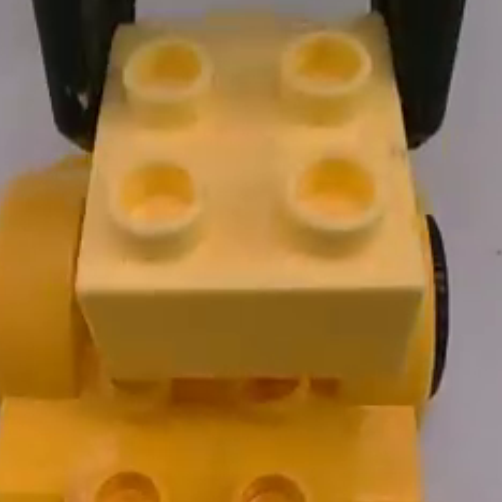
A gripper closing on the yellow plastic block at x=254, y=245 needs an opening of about 3 cm.
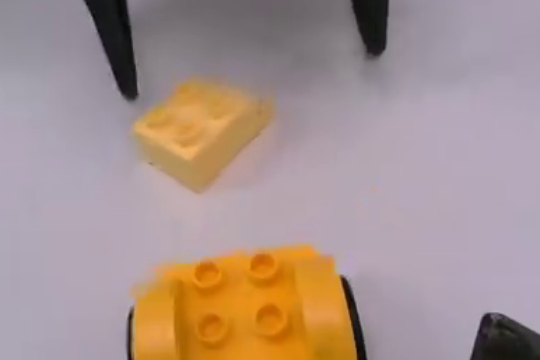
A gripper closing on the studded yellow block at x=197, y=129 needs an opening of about 4 cm.
